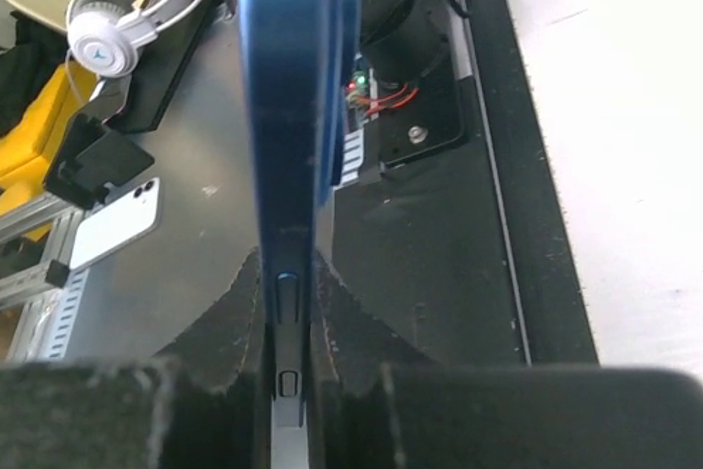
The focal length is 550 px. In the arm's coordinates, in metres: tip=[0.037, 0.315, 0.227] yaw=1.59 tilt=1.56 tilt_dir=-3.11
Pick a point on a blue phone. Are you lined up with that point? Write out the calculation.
Blue phone: pixel (287, 60)
Going straight down, the gripper lands at: (531, 437)
Error right in the picture: about 0.052 m (measured parallel to the ground, though from here the point appears left of the landing spot)
Error up in the picture: about -0.031 m (measured parallel to the ground, though from here the point appears above the landing spot)
Picture right, in the arm's axes = (cos(yaw), sin(yaw)) = (cos(1.59), sin(1.59)) = (-0.019, 1.000)
Picture up, in the arm's axes = (-sin(yaw), cos(yaw)) = (-1.000, -0.019)
Move = error right * picture right + error up * picture up = 0.052 * (-0.019, 1.000) + (-0.031) * (-1.000, -0.019) = (0.030, 0.053) m
Target = tip + move = (0.037, 0.315) + (0.030, 0.053) = (0.067, 0.368) m
Length of the move = sqrt(0.030^2 + 0.053^2) = 0.061 m
Lined up (within 0.02 m)? 0.061 >= 0.02, so no
